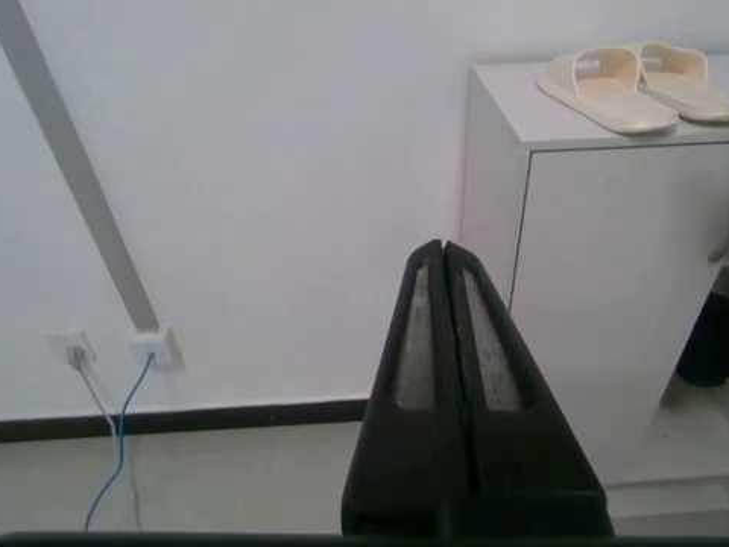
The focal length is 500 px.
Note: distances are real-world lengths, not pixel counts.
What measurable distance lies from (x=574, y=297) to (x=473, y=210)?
23.8 centimetres

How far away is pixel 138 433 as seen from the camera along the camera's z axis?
1.243 meters

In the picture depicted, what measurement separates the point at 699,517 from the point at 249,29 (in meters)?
1.279

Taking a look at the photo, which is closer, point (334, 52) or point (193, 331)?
point (334, 52)

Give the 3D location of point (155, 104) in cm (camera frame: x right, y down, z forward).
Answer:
(-31.9, -26.0, 78.7)

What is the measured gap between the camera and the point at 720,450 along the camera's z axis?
95.4 cm

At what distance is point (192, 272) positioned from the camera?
97.1 centimetres

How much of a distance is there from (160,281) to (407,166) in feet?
1.716

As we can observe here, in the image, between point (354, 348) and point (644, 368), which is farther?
point (354, 348)

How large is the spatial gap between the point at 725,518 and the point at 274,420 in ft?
3.397

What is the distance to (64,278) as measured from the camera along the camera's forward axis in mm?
977

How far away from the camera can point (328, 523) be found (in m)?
1.061

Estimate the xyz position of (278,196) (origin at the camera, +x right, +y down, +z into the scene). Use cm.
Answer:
(-14.8, -13.3, 87.9)

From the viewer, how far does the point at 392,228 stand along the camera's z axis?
3.014ft

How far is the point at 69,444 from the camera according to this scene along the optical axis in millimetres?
1246

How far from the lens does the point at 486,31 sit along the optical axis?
2.381ft

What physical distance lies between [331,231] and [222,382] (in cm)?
48.1

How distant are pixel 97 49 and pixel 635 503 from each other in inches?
51.16

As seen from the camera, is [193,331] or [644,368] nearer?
[644,368]

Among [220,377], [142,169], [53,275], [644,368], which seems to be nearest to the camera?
[644,368]

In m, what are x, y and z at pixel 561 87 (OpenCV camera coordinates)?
(0.242, -0.230, 0.596)

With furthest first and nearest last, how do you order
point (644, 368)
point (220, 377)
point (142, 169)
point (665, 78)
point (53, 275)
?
point (220, 377), point (53, 275), point (142, 169), point (644, 368), point (665, 78)

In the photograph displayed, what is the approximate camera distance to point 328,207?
89.2 centimetres
